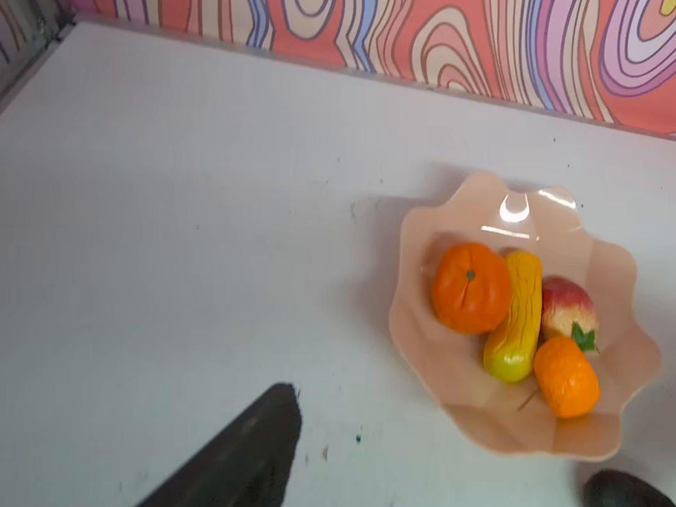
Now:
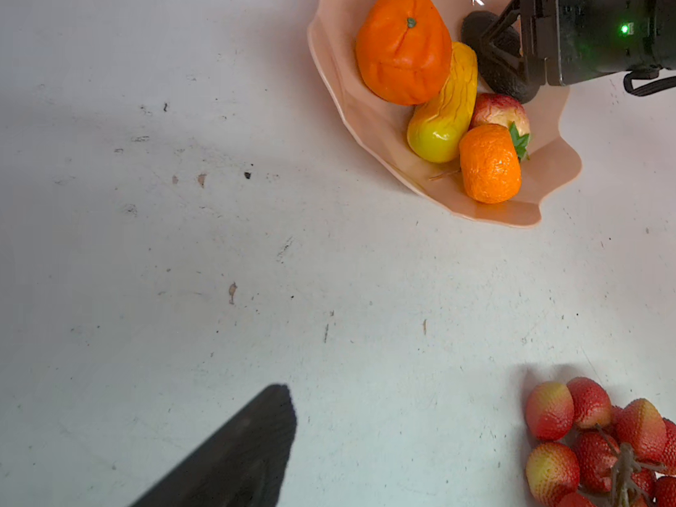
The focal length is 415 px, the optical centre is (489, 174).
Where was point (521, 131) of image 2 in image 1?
[586, 328]
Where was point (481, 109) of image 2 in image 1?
[547, 311]
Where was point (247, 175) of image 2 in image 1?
[358, 439]
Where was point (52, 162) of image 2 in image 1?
hidden
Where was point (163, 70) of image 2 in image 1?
[296, 360]
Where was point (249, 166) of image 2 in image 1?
[358, 429]
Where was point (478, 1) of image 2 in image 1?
[535, 204]
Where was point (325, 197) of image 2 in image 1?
[420, 443]
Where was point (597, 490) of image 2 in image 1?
out of view
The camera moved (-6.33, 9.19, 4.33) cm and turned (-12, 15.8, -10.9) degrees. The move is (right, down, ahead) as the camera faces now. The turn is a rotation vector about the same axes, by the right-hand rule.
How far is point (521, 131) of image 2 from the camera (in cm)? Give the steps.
Match in image 1: (586, 328)
Lens distortion: small, but non-square pixels can throw off triangulation
Depth ≈ 36.7 cm
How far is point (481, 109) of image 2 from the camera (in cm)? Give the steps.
Match in image 1: (547, 311)
Lens distortion: small, but non-square pixels can throw off triangulation
Depth ≈ 35.5 cm
